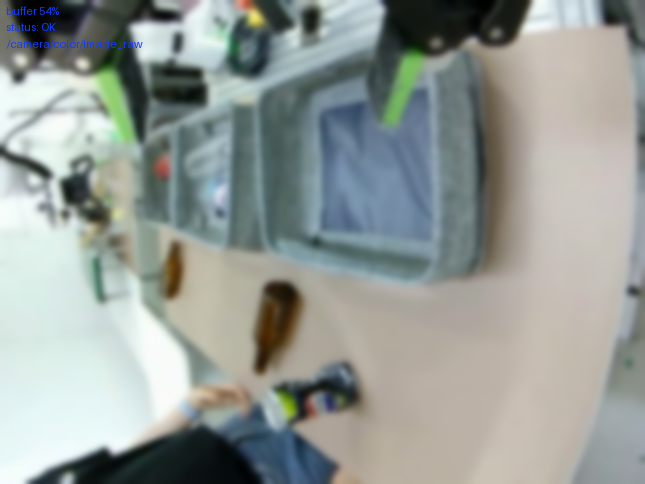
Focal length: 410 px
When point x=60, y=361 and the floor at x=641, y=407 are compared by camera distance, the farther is point x=60, y=361.
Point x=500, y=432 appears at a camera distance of 38cm.
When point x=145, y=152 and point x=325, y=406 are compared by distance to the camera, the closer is point x=325, y=406.
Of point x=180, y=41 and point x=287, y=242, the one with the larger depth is point x=180, y=41.
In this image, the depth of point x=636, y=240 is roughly 86cm.
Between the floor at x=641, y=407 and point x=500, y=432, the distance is 93cm.
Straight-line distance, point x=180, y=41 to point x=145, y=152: 31cm.
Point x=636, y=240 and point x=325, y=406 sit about 92cm from each other.
